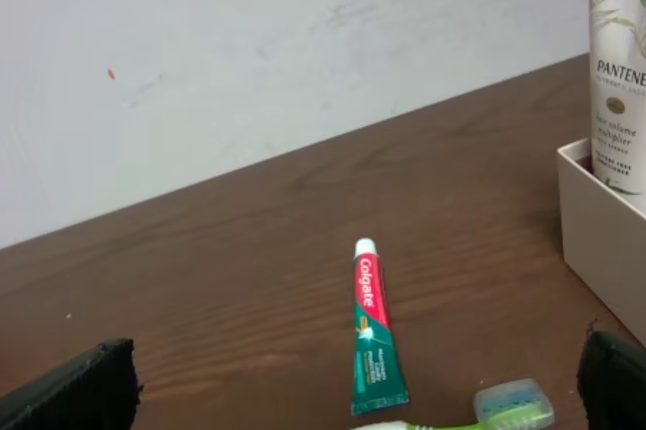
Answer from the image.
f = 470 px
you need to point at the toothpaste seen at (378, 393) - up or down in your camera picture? down
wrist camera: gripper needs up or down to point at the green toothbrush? down
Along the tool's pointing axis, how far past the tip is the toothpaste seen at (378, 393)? 124 millimetres
